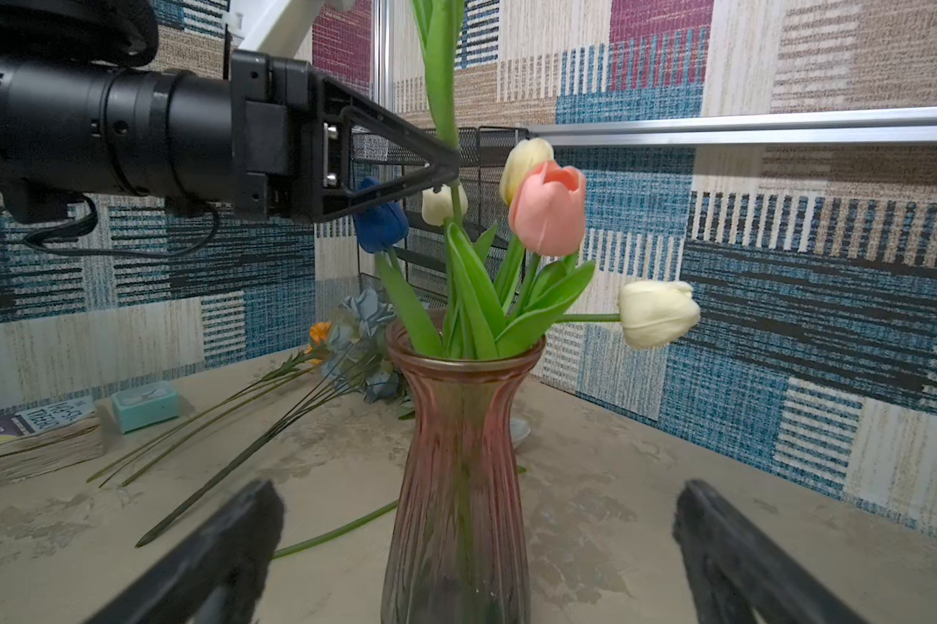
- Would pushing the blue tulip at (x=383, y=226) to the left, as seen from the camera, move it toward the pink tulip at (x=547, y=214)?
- No
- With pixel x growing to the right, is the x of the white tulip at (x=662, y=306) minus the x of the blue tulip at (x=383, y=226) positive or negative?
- Positive
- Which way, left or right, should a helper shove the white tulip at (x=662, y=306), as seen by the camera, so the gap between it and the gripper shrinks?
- Left
